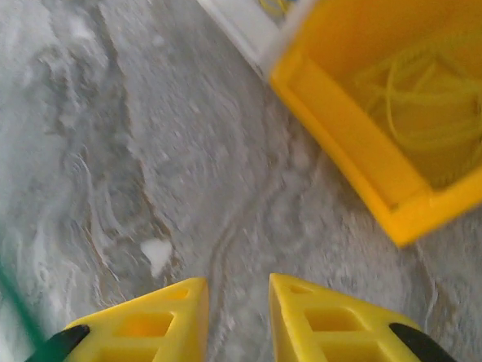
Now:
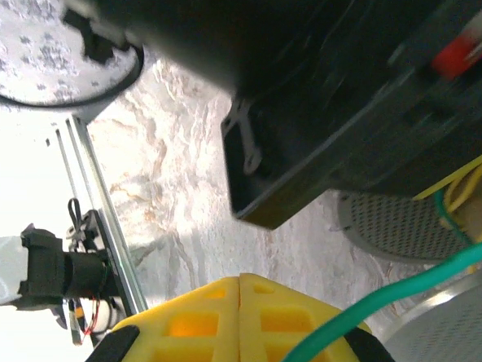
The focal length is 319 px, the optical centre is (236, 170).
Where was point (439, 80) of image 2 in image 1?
moved
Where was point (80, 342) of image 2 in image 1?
out of view
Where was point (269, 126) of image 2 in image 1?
moved
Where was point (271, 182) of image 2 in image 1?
moved
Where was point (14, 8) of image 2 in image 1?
out of view
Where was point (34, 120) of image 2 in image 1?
out of view
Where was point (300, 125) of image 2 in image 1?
moved
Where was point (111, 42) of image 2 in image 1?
moved
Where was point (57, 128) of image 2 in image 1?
out of view
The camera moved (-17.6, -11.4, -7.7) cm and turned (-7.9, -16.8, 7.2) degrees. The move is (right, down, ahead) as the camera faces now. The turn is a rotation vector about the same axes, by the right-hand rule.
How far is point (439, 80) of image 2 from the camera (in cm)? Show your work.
In image 1: it moved, so can't triangulate
Depth by eye ≈ 4.9 cm
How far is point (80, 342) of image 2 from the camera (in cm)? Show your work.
In image 1: out of view, so can't triangulate
Depth by eye ≈ 43.4 cm
